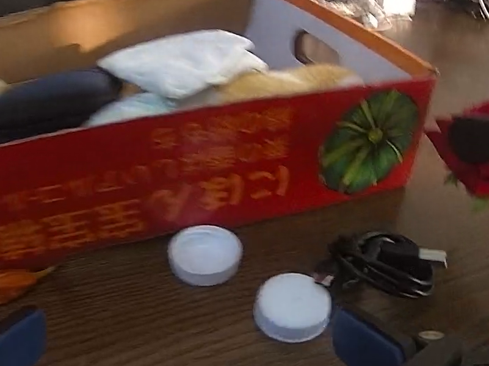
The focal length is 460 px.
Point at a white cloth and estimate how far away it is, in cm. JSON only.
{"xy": [188, 65], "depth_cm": 22.4}
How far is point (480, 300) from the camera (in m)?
0.176
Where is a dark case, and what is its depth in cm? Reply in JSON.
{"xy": [47, 105], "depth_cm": 20.6}
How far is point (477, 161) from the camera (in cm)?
15.6
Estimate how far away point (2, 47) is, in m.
0.341
